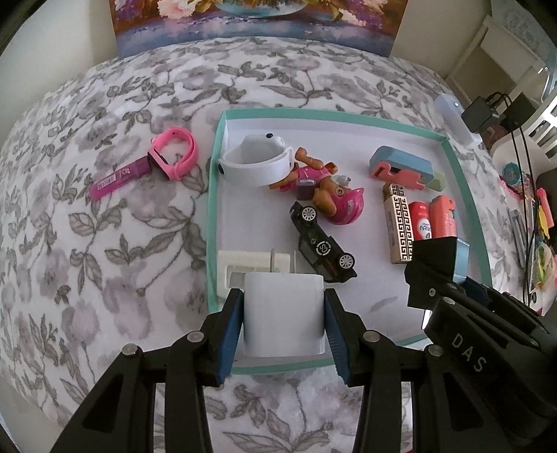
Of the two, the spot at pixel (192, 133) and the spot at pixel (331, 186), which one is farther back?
The spot at pixel (192, 133).
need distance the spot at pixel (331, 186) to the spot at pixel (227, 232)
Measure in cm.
10 centimeters.
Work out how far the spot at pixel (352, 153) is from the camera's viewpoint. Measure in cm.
23 centimeters.
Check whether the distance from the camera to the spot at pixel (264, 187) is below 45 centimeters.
Yep.
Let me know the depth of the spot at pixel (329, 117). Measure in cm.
22 centimeters.
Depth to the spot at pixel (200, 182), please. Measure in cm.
21 centimeters.
